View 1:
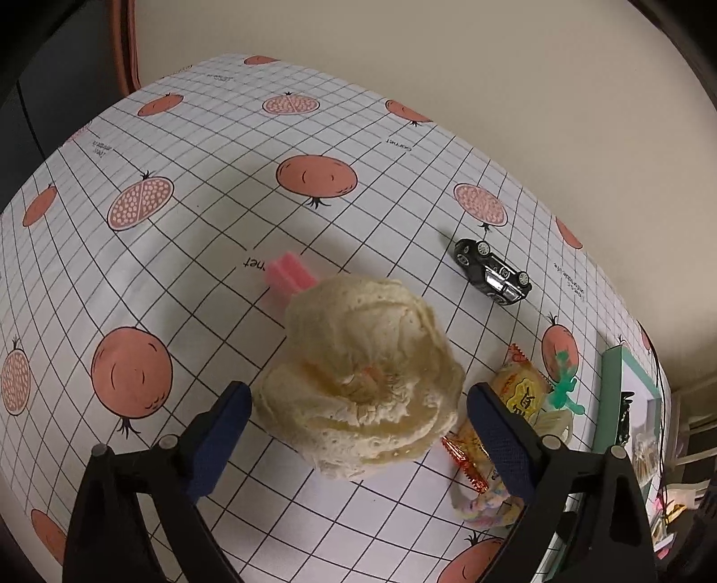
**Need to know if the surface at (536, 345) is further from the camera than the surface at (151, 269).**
Yes.

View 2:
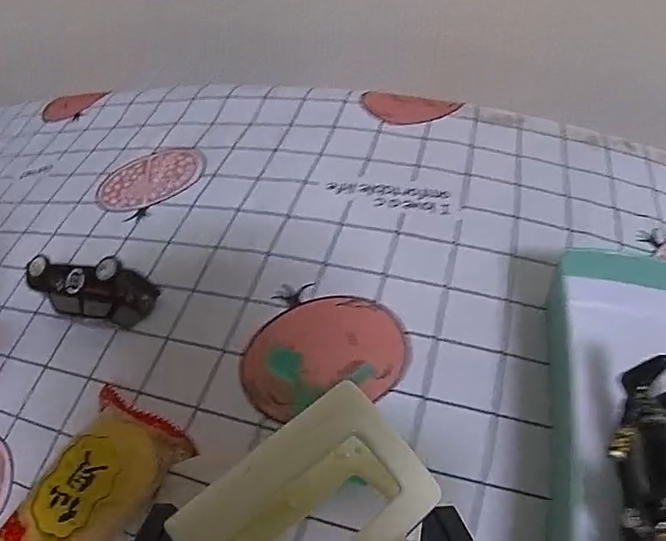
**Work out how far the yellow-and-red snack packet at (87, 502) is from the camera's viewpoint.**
Approx. 154 mm.

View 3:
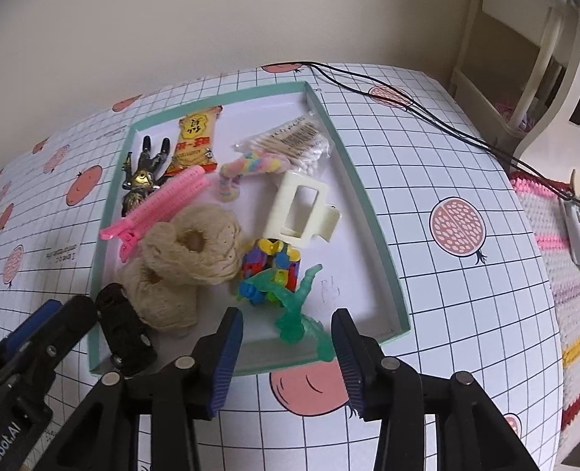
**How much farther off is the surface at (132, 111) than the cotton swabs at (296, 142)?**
Approx. 131 mm.

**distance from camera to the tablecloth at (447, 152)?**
Approx. 251 mm.

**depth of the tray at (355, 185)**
Approx. 201 mm.

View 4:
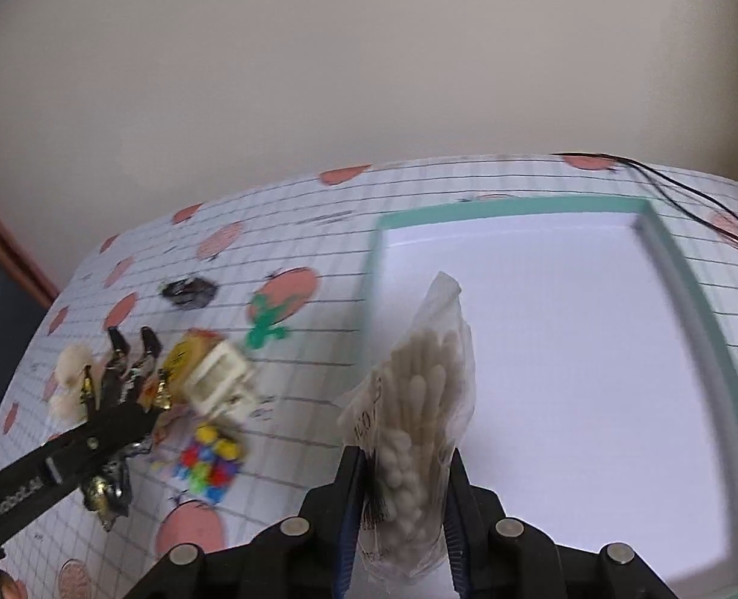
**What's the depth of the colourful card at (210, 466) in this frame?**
Approx. 219 mm.

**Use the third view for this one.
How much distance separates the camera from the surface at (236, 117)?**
Approx. 287 mm.

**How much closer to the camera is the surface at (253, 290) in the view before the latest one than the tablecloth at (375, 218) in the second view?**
122 mm.

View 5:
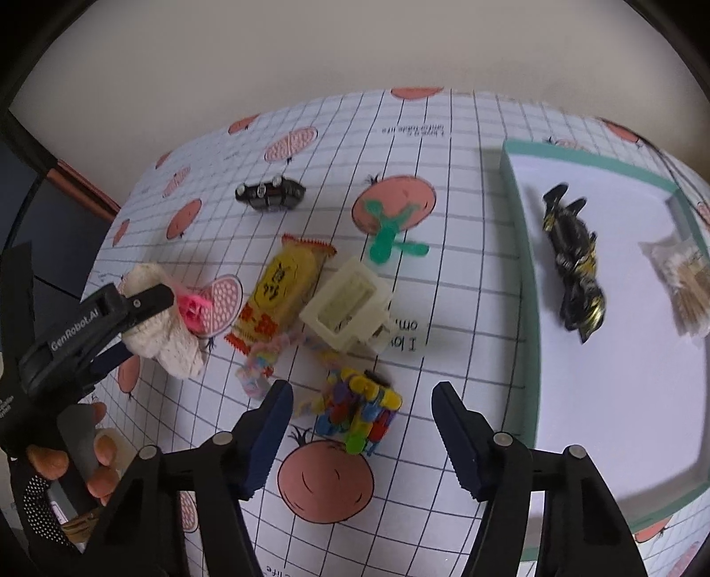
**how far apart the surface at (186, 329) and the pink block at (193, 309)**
Approx. 30 mm.

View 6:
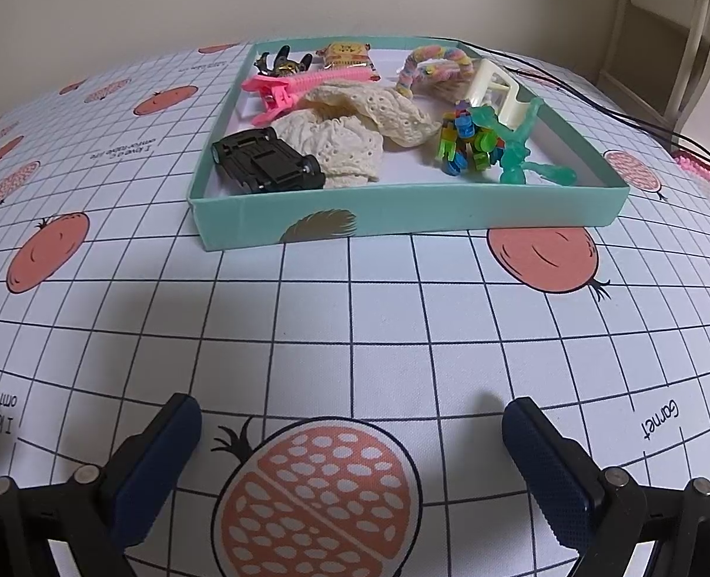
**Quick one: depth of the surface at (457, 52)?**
Approx. 203 mm.

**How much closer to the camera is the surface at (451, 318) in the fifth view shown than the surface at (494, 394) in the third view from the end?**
32 mm.

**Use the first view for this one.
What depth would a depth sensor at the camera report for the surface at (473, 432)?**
Approx. 151 mm.

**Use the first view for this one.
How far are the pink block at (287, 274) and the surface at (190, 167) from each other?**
Approx. 161 mm.

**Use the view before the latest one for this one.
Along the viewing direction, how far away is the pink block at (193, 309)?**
Approx. 222 mm.

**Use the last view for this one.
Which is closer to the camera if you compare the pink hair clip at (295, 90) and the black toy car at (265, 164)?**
The black toy car.

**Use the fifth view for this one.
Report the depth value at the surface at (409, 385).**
Approx. 163 mm.

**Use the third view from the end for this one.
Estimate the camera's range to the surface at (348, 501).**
Approx. 79 mm.

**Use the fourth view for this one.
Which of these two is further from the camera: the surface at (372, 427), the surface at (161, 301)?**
The surface at (161, 301).

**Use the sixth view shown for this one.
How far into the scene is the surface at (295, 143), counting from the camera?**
Approx. 174 mm.

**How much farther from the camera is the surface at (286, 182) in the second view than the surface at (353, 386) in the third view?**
224 mm.

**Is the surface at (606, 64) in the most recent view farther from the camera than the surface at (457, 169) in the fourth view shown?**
Yes.

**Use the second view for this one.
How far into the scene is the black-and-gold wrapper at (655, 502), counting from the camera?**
Approx. 134 mm.

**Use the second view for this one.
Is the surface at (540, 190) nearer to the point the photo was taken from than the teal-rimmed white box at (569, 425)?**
No.

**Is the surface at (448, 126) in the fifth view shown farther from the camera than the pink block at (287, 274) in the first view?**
Yes.

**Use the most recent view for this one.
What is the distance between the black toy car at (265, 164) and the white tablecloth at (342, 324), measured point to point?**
Approx. 81 mm.

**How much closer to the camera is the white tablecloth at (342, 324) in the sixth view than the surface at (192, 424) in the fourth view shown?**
124 mm.

